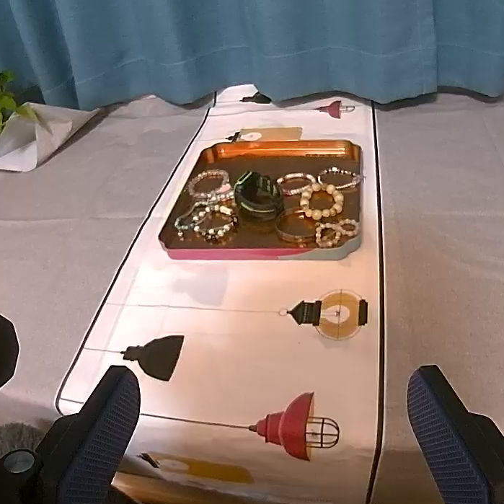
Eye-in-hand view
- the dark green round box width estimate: 6 cm.
